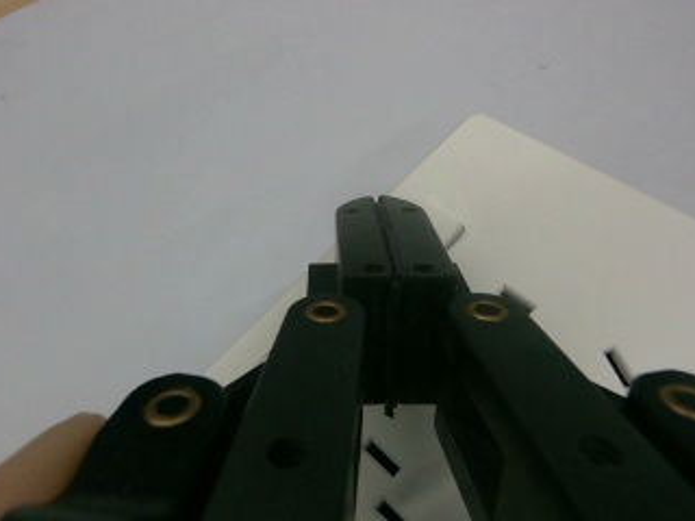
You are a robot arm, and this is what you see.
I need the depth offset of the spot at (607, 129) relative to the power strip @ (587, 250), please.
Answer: 0.044 m
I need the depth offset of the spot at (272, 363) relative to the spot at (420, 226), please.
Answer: -0.034 m
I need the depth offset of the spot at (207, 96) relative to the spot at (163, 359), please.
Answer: 0.058 m
